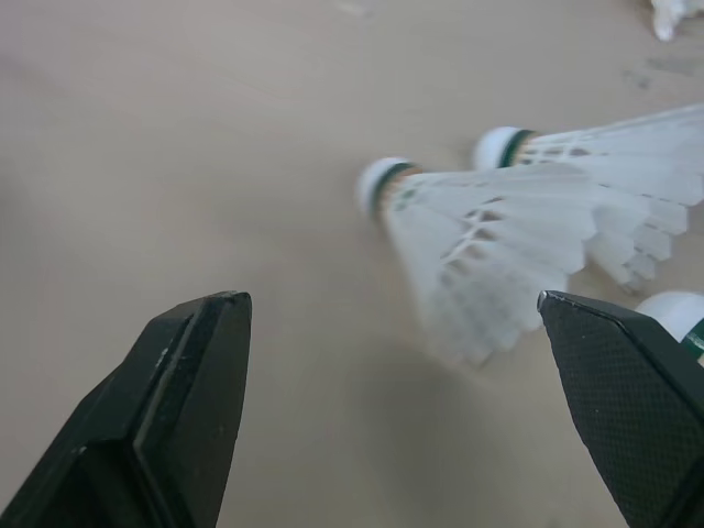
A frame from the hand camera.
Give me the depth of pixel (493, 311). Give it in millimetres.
124 millimeters.
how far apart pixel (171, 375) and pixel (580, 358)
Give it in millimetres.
75 millimeters.
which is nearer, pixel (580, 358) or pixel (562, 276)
Pixel (580, 358).
